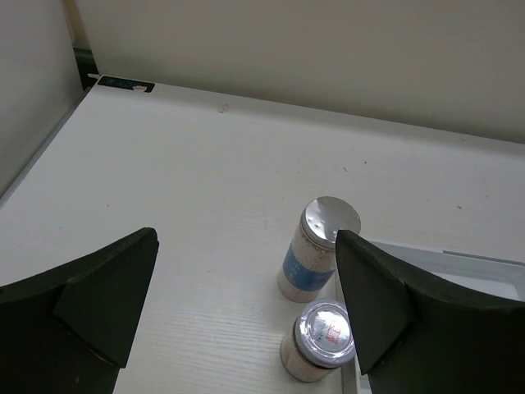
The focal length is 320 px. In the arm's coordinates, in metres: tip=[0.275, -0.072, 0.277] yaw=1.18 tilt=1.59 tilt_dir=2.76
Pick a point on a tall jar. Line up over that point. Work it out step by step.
Tall jar: pixel (308, 264)
Spot straight below the gripper: (214, 371)
Error right in the picture ≈ 0.085 m
Error up in the picture ≈ 0.084 m
Picture right, in the arm's axes = (cos(yaw), sin(yaw)) = (cos(1.18), sin(1.18)) = (0.381, 0.925)
Picture up, in the arm's axes = (-sin(yaw), cos(yaw)) = (-0.925, 0.381)
Move = error right × picture right + error up × picture up = 0.085 × (0.381, 0.925) + 0.084 × (-0.925, 0.381) = (-0.045, 0.111) m
Target = tip + move = (0.275, -0.072) + (-0.045, 0.111) = (0.230, 0.039) m
Length of the move = √((-0.045)² + 0.111²) = 0.120 m
Already lined up (within 0.02 m)? 0.120 ≥ 0.02, so no
